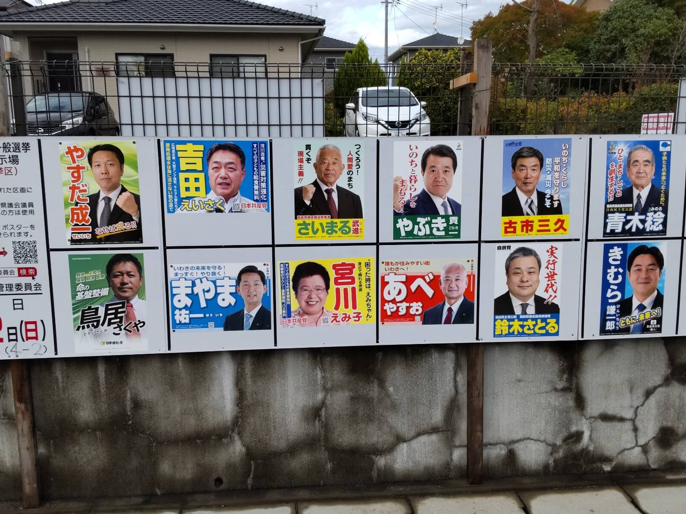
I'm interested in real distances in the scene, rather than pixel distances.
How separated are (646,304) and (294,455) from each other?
2753mm

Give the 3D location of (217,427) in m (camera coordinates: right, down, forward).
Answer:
(-0.89, 1.22, 4.03)

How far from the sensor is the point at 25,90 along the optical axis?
388cm

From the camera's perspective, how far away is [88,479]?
3987 millimetres

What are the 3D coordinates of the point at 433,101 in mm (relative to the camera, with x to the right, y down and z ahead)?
(705, -1212, 4436)

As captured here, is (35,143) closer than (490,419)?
Yes

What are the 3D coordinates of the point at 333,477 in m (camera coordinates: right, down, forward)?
(-0.07, 1.62, 4.16)

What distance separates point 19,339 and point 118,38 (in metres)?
16.6

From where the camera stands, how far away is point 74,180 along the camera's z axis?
11.8 feet

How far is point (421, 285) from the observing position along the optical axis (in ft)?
12.9

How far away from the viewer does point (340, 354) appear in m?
4.03

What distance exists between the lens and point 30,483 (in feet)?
12.6

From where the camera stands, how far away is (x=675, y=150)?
3.98 m

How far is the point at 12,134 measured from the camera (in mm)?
3737

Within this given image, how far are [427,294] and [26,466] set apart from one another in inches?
117

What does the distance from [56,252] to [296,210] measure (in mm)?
1567

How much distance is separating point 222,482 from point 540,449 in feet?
7.78

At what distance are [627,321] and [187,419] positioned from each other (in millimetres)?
3215

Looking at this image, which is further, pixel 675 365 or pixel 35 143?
pixel 675 365

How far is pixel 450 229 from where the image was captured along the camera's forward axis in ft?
12.8
